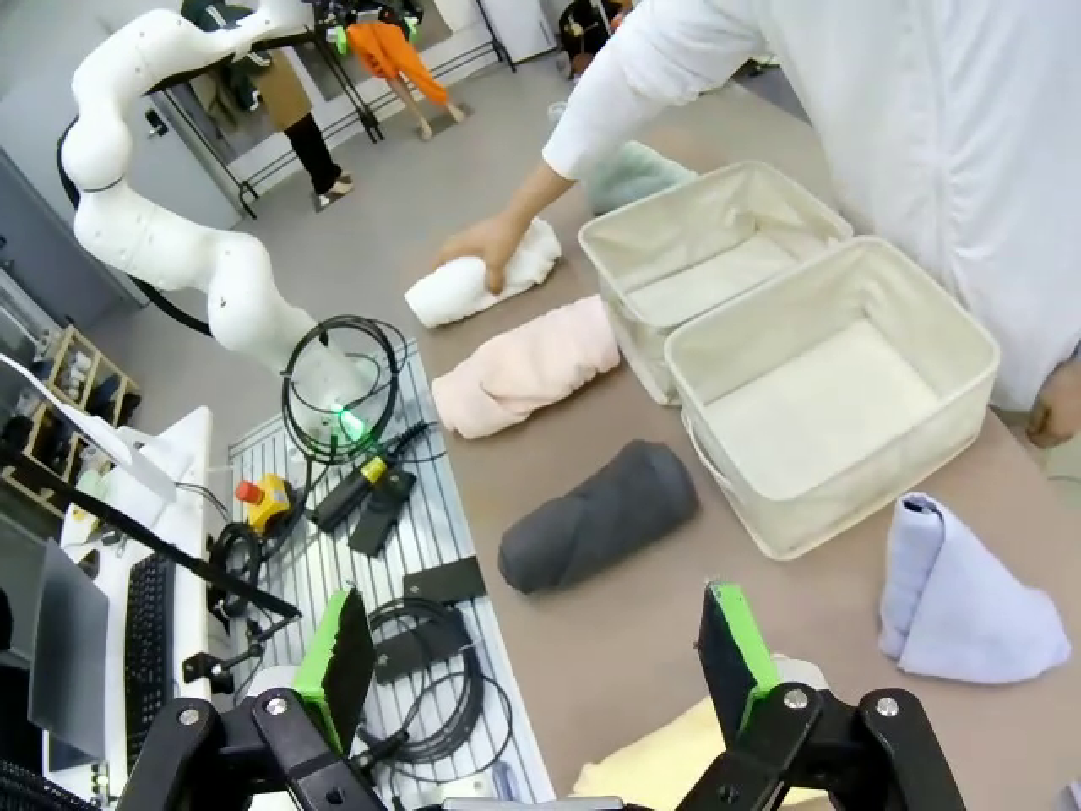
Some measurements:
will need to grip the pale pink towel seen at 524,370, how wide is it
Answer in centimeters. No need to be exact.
~10 cm

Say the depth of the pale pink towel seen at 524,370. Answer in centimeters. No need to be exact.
~73 cm

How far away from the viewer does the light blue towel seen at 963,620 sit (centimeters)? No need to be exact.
~39 cm

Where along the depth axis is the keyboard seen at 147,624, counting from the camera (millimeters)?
~903 mm

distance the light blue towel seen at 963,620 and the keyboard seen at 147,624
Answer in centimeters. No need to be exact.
~118 cm

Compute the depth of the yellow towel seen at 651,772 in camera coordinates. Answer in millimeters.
~433 mm

